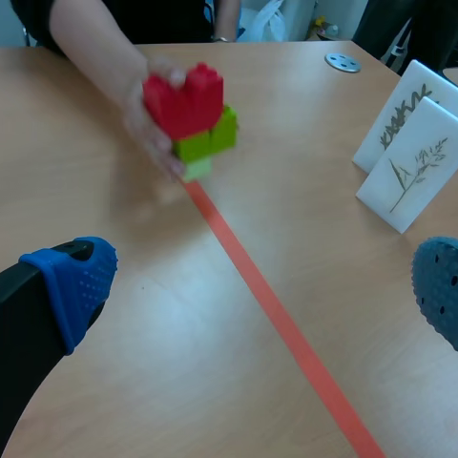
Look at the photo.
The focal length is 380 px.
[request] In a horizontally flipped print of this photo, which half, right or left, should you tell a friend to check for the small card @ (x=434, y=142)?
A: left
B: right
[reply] A
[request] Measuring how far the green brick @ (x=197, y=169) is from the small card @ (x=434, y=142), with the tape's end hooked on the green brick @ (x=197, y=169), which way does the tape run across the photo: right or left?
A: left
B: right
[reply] B
